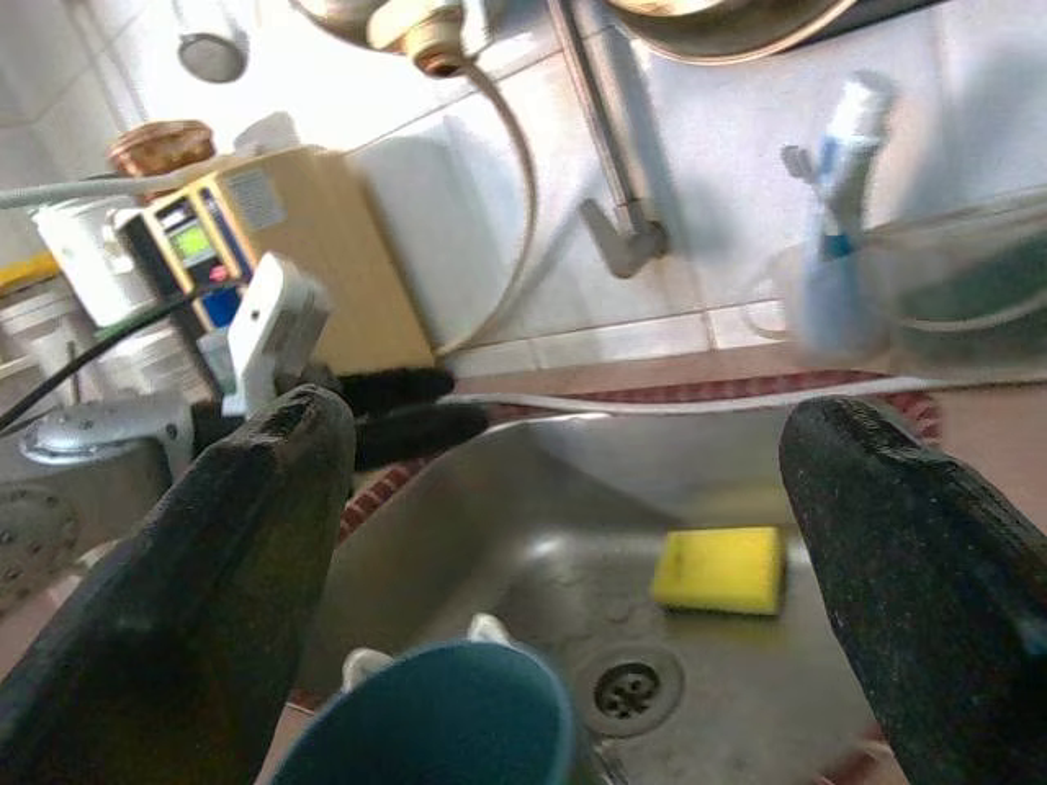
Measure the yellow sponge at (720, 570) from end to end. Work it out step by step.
Actual size ≈ 9.8 cm
Endpoints: (658, 570), (782, 570)
Size in the image = 782 − 658 = 124 px
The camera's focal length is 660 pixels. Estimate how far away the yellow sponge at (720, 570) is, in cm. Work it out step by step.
Depth = focal length × actual size / size in the image = 660 × 9.8 / 124 = 52.2 cm
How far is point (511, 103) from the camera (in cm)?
58.1
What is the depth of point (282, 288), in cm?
27.5
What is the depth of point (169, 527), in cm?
6.2
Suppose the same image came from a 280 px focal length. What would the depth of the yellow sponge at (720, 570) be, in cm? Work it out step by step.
Depth = focal length × actual size / size in the image = 280 × 9.8 / 124 = 22.1 cm
